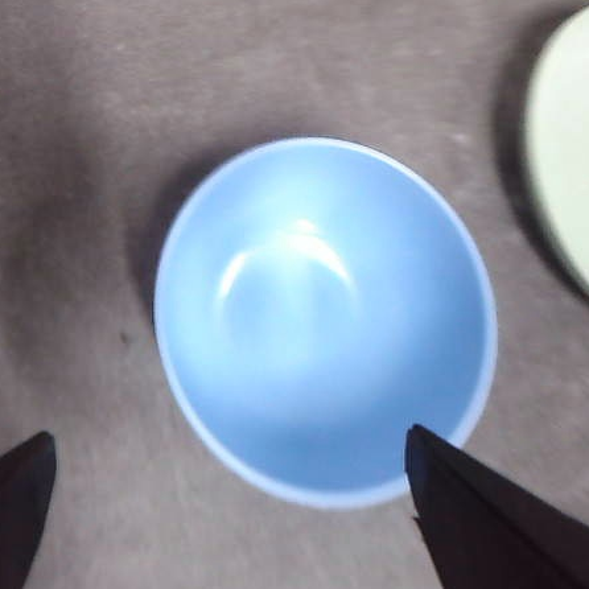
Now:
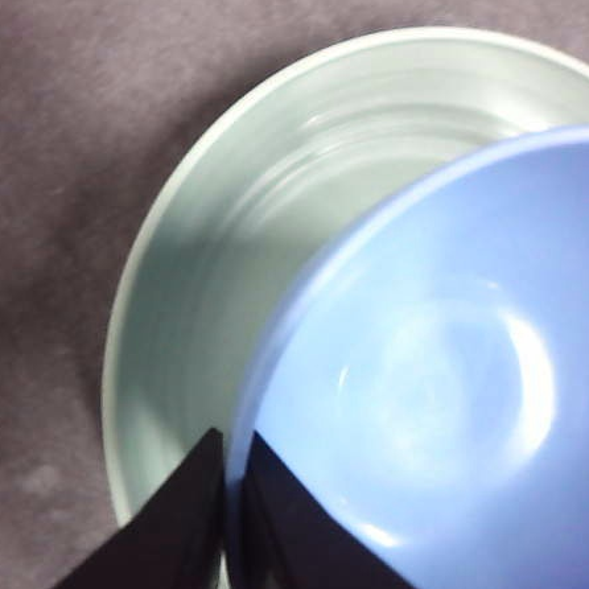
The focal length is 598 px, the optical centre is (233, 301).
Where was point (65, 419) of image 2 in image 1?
[483, 120]
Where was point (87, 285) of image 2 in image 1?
[506, 67]
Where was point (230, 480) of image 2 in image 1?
on the gripper
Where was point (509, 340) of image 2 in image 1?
out of view
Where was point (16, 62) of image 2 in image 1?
out of view
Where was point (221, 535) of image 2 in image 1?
on the gripper
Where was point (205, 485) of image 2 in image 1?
on the gripper
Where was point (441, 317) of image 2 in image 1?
out of view
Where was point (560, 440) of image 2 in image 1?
out of view
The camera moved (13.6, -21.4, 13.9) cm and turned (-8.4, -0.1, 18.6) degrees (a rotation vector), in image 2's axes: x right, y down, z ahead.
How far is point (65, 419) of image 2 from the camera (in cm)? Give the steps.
Match in image 1: (483, 120)
Lens distortion: small
Corrected for the turn = (483, 120) rotated by (8.4, 0.1, -18.6) degrees = (411, -57)
Disparity in y = -57 - 419 = -476 px
Pixels from centre = -57 - 301 = -358 px
Depth = (focal length · move down - pixels from centre · move ahead) / disparity = (598 · (-21.4) - (-358) · 13.9) / (-476) = (-12797.2 - (-4976.2)) / (-476) = -7821 / (-476) = 16.4 cm
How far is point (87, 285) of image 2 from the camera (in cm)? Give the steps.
Match in image 1: (506, 67)
Lens distortion: small
Corrected for the turn = (506, 67) rotated by (8.4, 0.1, -18.6) degrees = (419, -124)
Disparity in y = -124 - 285 = -409 px
Pixels from centre = -124 - 301 = -425 px
Depth = (focal length · move down - pixels from centre · move ahead) / disparity = (598 · (-21.4) - (-425) · 13.9) / (-409) = (-12797.2 - (-5907.5)) / (-409) = -6889.7 / (-409) = 16.8 cm
